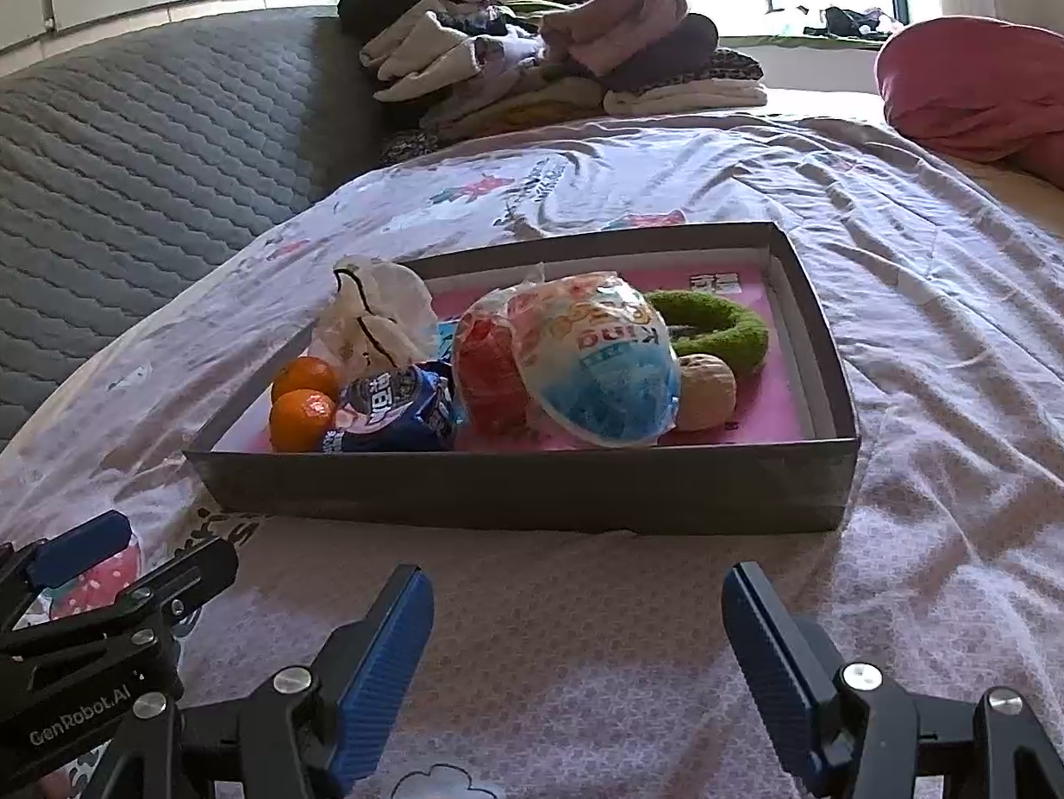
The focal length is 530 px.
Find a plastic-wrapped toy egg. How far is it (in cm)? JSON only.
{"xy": [708, 381], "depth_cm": 18.6}
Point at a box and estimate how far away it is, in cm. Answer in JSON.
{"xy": [780, 475], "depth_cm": 15.3}
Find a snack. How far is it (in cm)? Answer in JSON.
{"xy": [402, 409], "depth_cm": 20.6}
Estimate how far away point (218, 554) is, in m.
0.152
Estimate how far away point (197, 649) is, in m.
0.158
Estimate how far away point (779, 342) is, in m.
0.241
